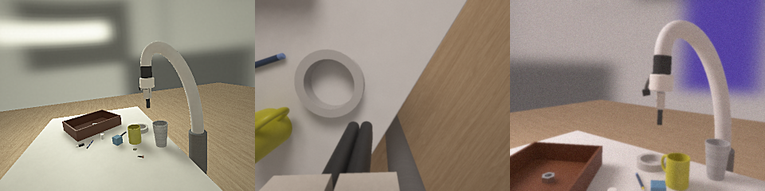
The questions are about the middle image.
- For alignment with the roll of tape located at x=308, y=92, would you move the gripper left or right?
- Left
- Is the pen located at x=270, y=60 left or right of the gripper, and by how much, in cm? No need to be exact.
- Left: 15 centimetres
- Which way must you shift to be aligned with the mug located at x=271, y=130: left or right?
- Left
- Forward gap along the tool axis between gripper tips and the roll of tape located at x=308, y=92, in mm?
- 115 millimetres
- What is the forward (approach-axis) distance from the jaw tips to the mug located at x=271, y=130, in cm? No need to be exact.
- 9 centimetres
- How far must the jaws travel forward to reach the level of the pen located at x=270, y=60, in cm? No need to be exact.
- 12 centimetres
